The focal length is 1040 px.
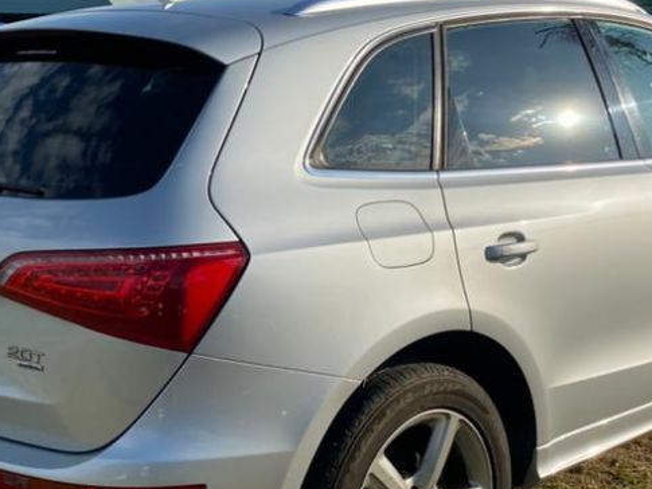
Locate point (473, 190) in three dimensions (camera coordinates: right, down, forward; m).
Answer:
(0.39, -0.14, 2.74)

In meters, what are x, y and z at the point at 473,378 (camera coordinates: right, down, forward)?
(0.41, 0.37, 2.84)

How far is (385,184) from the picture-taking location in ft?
8.40

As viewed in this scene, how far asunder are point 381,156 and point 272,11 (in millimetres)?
469

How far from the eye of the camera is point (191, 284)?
2.13 meters

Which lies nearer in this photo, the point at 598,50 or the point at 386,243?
the point at 386,243

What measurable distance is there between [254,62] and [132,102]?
0.30m

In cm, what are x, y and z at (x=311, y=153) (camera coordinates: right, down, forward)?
(-3, -21, 246)

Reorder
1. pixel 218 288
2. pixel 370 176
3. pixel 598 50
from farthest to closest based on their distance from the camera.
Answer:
pixel 598 50, pixel 370 176, pixel 218 288

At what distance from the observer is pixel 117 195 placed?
7.33ft

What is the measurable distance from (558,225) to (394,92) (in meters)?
0.61

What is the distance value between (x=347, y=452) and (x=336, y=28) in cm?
106

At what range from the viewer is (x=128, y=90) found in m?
2.45

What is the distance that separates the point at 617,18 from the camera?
3.50 meters

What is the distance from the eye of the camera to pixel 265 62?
2465 mm

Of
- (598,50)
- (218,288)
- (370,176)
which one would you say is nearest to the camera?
(218,288)

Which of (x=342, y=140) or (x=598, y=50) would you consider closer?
(x=342, y=140)

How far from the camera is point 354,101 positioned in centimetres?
261

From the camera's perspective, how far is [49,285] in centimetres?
218

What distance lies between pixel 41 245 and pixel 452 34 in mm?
1328

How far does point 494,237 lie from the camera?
2713 mm

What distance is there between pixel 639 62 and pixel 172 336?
2.12m
